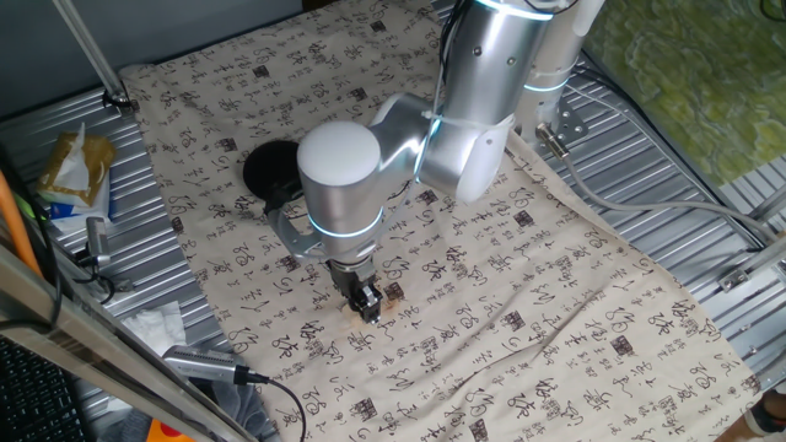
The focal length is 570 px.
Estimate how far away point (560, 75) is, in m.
1.05
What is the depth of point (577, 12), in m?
0.90
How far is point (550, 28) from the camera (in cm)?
95.9
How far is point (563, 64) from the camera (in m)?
1.02
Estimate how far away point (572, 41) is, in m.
0.97
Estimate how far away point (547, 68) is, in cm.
102.8
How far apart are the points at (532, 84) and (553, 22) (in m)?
0.14
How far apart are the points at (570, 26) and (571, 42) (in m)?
0.04
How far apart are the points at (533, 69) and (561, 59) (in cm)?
5.3
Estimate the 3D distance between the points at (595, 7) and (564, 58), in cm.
12.3
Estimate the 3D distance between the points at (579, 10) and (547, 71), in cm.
15.1
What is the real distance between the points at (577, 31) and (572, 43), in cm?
3.1
